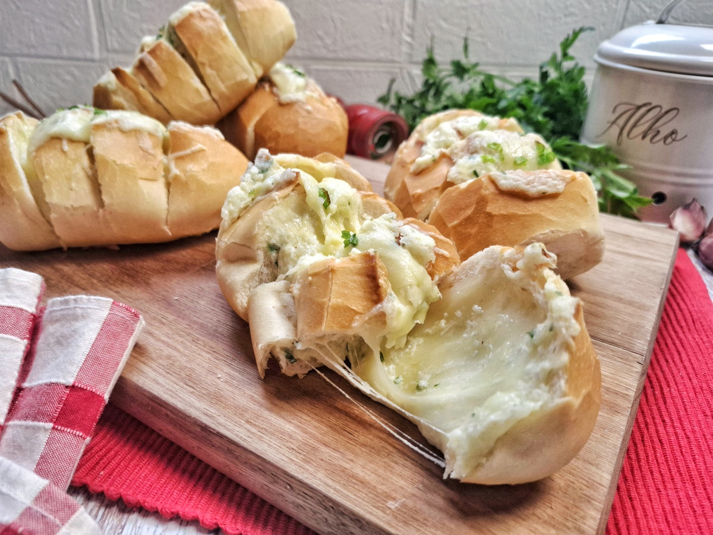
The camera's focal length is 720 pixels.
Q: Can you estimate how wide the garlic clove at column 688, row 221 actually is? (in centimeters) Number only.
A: 2.0
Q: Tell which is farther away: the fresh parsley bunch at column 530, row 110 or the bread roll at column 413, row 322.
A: fresh parsley bunch
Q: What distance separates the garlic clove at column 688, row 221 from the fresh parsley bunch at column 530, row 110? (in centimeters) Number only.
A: 11.9
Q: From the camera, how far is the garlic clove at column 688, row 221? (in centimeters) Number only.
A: 39.1
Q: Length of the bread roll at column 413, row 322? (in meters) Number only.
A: 0.146
